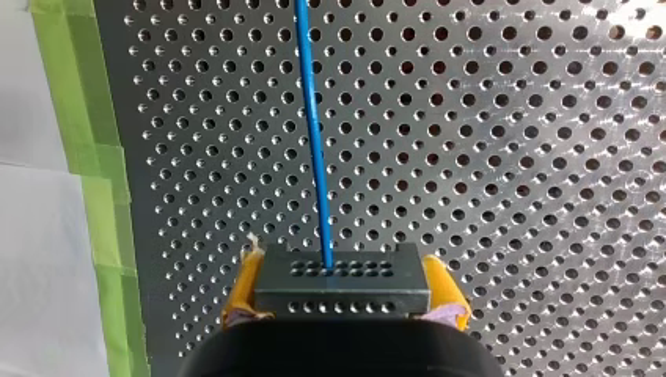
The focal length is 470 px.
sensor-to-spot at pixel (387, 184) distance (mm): 336
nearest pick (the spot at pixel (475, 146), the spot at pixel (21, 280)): spot at pixel (475, 146)
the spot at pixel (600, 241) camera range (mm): 324
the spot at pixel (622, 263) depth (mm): 327
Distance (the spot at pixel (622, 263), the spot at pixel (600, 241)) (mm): 23
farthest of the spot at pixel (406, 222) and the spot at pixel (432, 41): spot at pixel (406, 222)
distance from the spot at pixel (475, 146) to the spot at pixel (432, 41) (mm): 74
